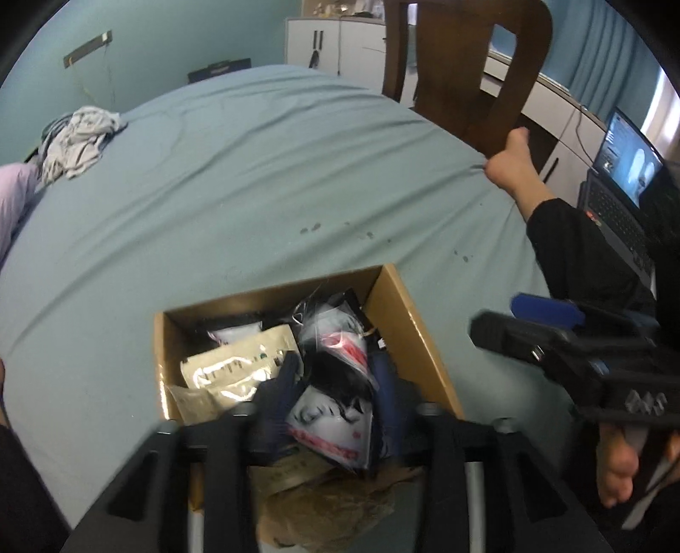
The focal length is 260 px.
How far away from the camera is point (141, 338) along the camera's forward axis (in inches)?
8.07

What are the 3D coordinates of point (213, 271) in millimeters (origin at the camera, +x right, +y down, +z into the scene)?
(-130, -19, 252)

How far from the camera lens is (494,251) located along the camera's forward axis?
302 mm

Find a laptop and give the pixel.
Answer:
(621, 187)

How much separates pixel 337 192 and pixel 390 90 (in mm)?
473

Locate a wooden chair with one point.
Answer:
(463, 64)

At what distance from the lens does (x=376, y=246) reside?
0.285 m

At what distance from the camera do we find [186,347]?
165mm

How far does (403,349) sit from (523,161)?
0.442 m

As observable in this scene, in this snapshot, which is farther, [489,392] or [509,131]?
[509,131]

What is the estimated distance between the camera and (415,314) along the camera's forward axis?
6.58 inches

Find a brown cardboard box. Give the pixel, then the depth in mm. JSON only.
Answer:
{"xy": [419, 336], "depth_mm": 160}

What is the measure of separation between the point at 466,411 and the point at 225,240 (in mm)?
305

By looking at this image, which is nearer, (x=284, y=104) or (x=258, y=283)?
(x=258, y=283)

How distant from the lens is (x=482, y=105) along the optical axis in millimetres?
409

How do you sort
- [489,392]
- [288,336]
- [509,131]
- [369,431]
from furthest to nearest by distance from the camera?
[509,131] > [489,392] > [288,336] > [369,431]

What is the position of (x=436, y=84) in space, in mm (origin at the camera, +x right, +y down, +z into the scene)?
(234, -483, 440)

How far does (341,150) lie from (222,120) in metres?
0.284

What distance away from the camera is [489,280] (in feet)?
0.903

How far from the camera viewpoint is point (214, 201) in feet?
0.996
